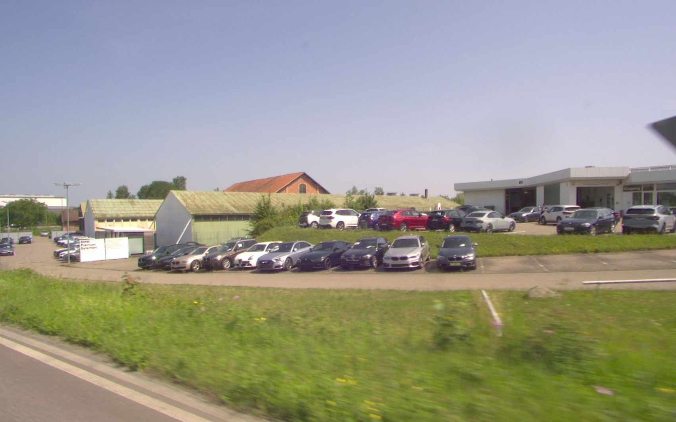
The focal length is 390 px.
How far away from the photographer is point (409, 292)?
500 inches

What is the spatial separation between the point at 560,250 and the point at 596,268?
469cm

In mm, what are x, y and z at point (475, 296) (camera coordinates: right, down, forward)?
(4009, 2401, 11263)

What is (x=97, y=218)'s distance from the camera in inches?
2838

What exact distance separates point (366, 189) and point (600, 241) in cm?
2907

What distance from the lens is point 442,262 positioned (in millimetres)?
17634

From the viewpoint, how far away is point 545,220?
3352 centimetres

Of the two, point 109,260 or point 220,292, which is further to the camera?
point 109,260

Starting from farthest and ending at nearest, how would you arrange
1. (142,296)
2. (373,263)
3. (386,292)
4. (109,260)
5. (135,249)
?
(135,249), (109,260), (373,263), (386,292), (142,296)

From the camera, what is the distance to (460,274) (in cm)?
1675

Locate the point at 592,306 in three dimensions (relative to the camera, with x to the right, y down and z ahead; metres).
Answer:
(6.15, 2.21, 9.34)

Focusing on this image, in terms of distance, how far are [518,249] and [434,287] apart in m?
9.95

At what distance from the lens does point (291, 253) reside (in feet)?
74.6

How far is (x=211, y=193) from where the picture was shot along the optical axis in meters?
54.6

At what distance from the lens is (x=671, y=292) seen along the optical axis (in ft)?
34.5

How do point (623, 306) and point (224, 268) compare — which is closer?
point (623, 306)

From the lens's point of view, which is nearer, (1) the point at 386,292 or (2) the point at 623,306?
(2) the point at 623,306

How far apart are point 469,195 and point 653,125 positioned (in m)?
63.8

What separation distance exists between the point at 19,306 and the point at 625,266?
63.7 feet

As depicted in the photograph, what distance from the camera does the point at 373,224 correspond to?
94.5 ft

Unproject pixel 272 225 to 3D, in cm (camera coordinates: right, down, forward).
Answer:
(-578, 124, 3433)

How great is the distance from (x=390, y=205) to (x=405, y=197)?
425 inches

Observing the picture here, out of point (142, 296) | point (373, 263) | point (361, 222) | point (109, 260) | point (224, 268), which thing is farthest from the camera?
point (109, 260)
